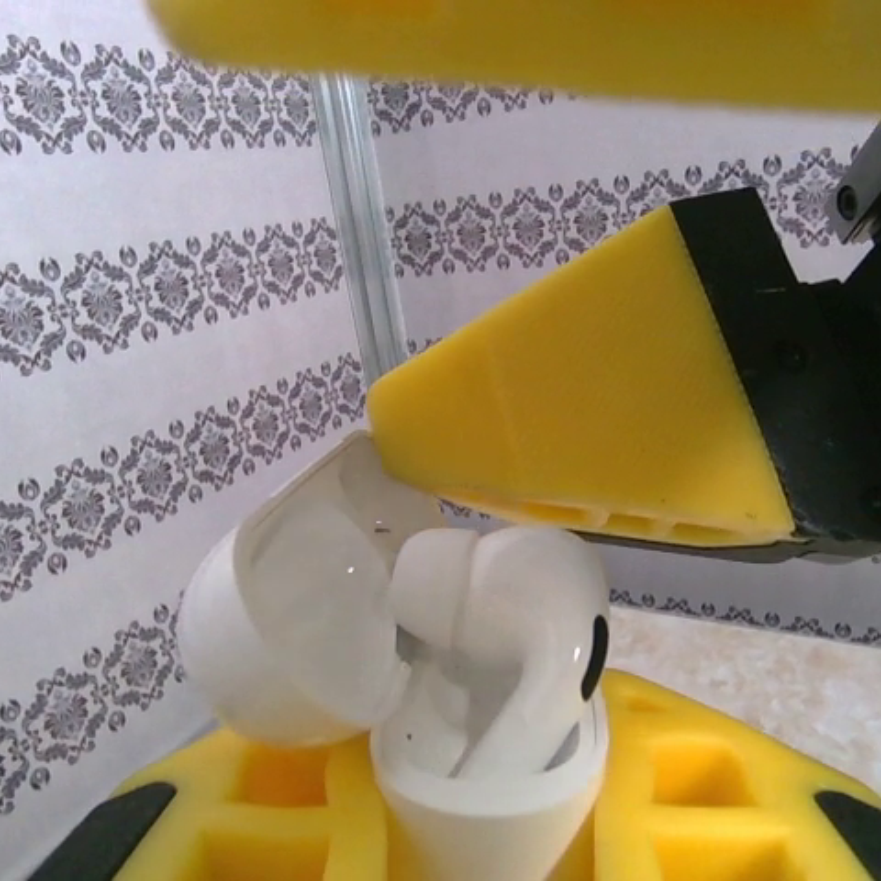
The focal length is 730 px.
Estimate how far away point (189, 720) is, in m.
0.588
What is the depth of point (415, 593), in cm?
8.1
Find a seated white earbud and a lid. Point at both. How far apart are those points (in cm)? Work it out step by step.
Seated white earbud: pixel (509, 597), depth: about 7.8 cm
Lid: pixel (285, 624), depth: about 7.5 cm
Gap in the image plane: about 2.3 cm
Depth gap = 7.8 - 7.5 = 0.3 cm
Total distance = sqrt(gap in the image plane^2 + depth gap^2) = sqrt(2.3^2 + 0.3^2) = 2.3 cm
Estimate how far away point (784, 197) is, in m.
0.545
